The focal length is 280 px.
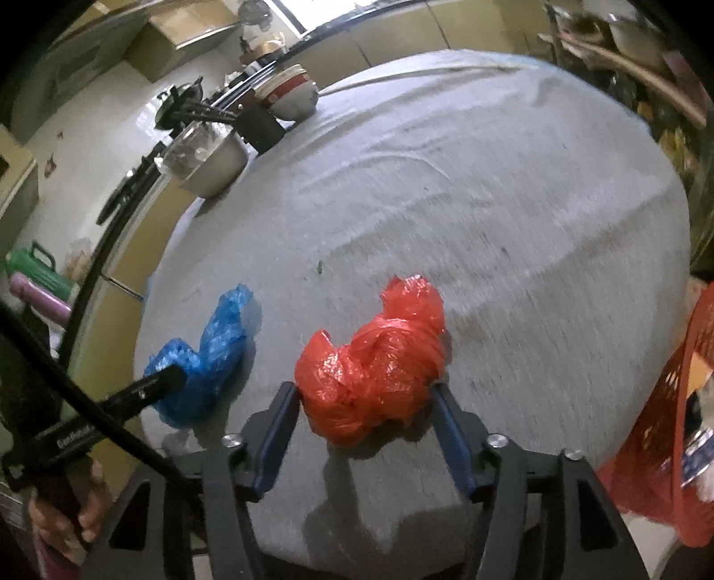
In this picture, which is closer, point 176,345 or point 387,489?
point 387,489

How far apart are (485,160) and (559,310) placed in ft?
0.456

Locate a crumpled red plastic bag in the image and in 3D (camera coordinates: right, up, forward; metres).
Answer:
(375, 375), at (0.006, -0.025, 0.110)

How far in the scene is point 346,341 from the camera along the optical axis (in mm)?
172

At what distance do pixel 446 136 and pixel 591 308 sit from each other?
206 mm

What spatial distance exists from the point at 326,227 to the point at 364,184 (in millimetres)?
57

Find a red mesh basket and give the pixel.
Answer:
(670,402)

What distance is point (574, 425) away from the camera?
90 millimetres

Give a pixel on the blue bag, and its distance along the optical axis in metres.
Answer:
(205, 357), 0.188 metres

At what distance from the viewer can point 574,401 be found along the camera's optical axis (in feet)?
0.310

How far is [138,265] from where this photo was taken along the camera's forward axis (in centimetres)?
53.7

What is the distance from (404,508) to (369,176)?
265 mm

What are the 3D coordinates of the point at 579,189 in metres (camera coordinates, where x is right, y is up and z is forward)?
(0.149, 0.086, 0.129)

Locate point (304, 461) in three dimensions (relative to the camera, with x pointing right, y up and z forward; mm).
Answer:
(-35, -91, 150)

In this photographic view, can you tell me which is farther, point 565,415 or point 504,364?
point 504,364

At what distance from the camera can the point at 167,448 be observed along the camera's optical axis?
0.226 m

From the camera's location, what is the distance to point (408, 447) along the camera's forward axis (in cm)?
12.7

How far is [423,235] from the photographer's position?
0.588ft

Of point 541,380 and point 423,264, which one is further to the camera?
point 423,264

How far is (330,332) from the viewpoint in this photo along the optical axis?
18.2cm
